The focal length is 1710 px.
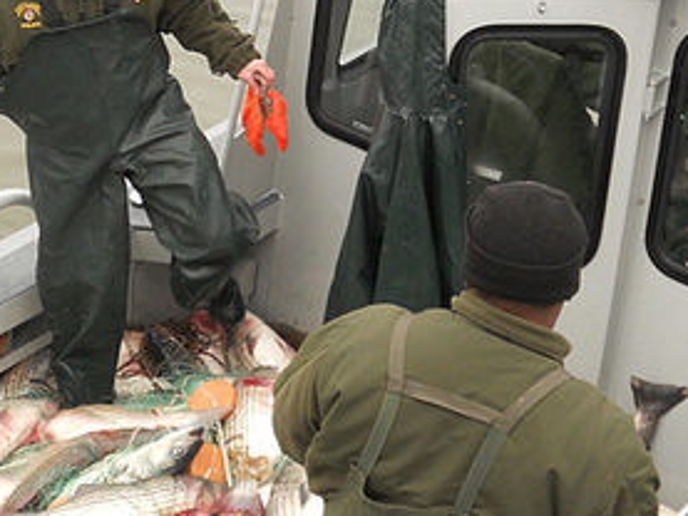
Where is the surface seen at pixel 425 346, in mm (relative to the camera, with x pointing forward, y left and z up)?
(3370, -159, -171)

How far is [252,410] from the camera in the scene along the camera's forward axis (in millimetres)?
5746

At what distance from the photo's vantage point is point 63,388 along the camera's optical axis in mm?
5972

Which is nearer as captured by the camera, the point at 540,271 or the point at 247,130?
the point at 540,271

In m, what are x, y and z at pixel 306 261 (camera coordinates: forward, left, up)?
(6.49, 0.14, -0.01)

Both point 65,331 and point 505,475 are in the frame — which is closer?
point 505,475

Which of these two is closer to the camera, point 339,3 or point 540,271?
point 540,271

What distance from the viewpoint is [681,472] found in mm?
5742

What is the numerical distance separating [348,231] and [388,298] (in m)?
0.26

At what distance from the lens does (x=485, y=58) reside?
5.54m

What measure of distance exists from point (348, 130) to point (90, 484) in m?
1.64

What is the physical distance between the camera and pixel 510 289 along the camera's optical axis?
3.32m

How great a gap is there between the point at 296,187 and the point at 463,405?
3132mm

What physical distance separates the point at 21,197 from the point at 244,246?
79 centimetres

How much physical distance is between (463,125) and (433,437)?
7.38ft

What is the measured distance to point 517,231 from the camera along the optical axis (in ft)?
10.8

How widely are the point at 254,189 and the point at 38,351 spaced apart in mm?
1003

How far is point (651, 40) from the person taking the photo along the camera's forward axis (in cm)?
531

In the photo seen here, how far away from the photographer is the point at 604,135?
5.49 metres

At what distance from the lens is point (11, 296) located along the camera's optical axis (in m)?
6.00

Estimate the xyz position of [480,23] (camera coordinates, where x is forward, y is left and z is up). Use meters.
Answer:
(5.31, -0.42, 0.73)
